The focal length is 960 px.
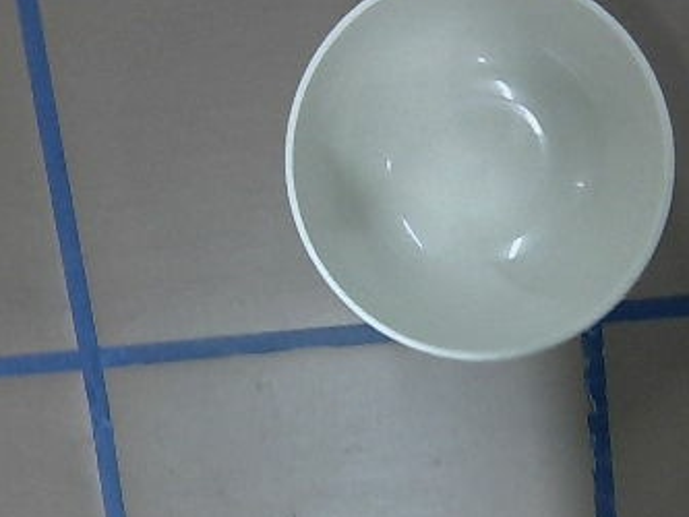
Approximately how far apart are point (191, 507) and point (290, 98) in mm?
206

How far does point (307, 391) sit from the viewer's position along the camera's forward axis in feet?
1.529

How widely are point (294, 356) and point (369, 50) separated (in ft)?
0.497

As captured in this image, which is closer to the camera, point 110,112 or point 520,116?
point 520,116

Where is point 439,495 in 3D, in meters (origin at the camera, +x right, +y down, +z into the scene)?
(0.046, 0.116, 0.461)

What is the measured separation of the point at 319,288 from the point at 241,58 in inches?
4.38

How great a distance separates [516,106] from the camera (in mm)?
433

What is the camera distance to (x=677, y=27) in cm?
41.8

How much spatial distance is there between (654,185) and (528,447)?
0.146 metres

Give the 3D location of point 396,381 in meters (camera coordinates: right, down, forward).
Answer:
(0.025, 0.059, 0.459)

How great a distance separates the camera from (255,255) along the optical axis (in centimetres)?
46.3

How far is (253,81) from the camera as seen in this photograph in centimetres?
45.4

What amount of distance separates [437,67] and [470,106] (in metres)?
0.025

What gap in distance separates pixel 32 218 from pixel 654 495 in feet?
1.067

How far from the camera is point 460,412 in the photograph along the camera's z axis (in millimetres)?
455

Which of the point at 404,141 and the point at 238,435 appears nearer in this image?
the point at 404,141

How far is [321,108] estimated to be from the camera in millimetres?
405

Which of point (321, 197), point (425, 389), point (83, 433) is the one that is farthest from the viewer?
point (83, 433)

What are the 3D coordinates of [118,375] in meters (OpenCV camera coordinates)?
(-0.108, 0.057, 0.480)

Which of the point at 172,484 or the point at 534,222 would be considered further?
the point at 172,484

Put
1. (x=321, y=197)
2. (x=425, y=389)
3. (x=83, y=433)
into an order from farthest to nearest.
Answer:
(x=83, y=433) > (x=425, y=389) > (x=321, y=197)

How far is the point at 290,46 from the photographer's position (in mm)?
450

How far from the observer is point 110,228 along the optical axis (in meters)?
0.472
